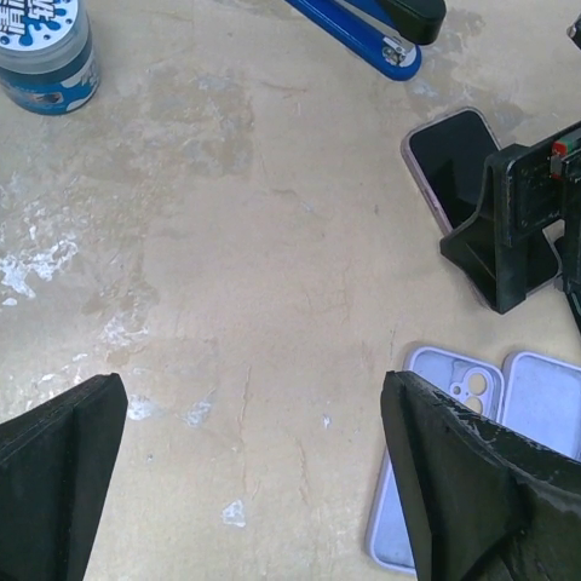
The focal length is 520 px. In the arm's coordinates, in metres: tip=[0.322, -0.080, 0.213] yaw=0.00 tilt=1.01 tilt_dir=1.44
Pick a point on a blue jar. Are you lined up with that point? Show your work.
Blue jar: pixel (30, 49)
Going straight down, the gripper lands at: (206, 383)
Offset right in the picture ≈ -0.104 m
Offset up in the picture ≈ 0.176 m
Picture right, in the arm's axes = (cos(yaw), sin(yaw)) = (cos(0.00), sin(0.00)) = (1.000, 0.000)
Picture up, in the arm's axes = (-sin(yaw), cos(yaw)) = (0.000, 1.000)
Move = offset right × picture right + offset up × picture up = -0.104 × (1.000, 0.000) + 0.176 × (0.000, 1.000) = (-0.104, 0.176) m
New position = tip + move = (0.322, -0.080) + (-0.104, 0.176) = (0.218, 0.096) m
Length of the move = √((-0.104)² + 0.176²) = 0.204 m
Lined up (within 0.02 m)? 0.204 ≥ 0.02, so no
